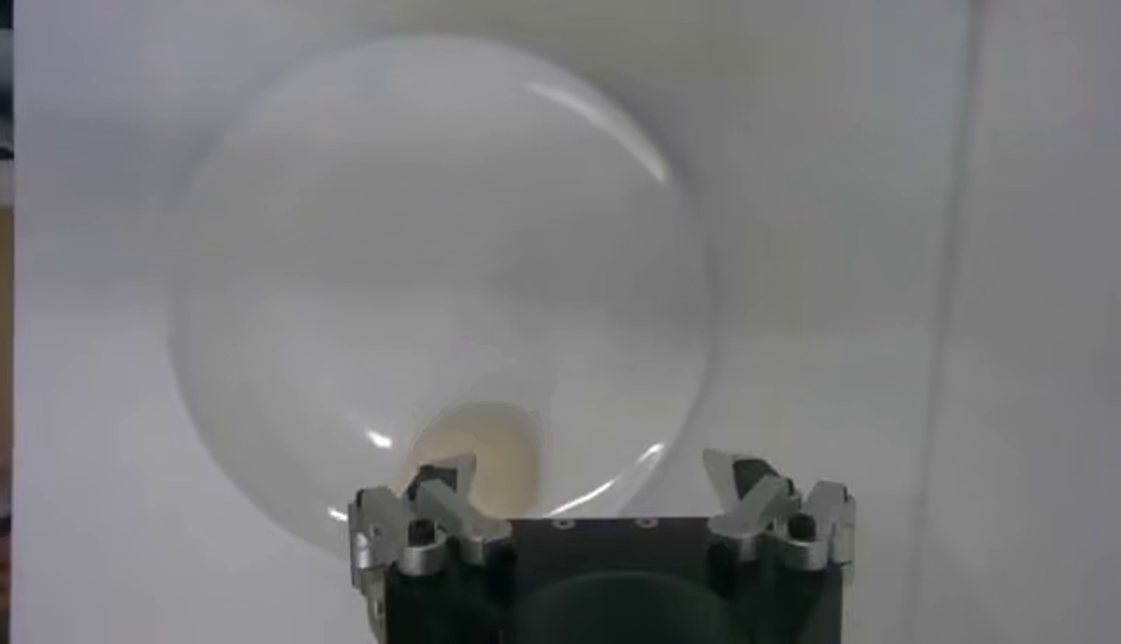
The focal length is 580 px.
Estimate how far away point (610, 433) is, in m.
0.375
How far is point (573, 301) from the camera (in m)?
0.366
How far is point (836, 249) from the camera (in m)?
0.394
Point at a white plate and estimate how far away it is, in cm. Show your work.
Location: (445, 249)
Opposite edges: (172, 323), (702, 247)
Span in pixels = sqrt((702 - 172)**2 + (323 - 247)**2) = 535 px
Physical span ~ 31.8 cm
Distance from the camera = focal length * physical span / span in pixels = 580 * 31.8 / 535 = 34.5 cm
